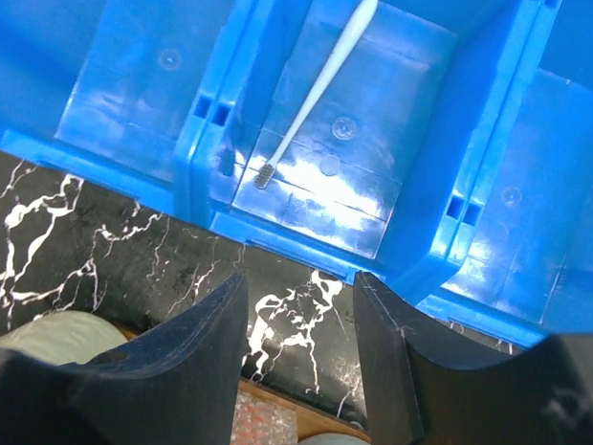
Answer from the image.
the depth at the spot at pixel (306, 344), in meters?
0.34 meters
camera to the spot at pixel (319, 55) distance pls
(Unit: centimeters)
34 centimeters
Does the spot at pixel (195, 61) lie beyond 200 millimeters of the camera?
Yes
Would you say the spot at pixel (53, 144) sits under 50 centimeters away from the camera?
Yes
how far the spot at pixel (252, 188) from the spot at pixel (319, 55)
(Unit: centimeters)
12 centimeters
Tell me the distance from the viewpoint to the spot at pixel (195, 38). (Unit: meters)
0.34 meters
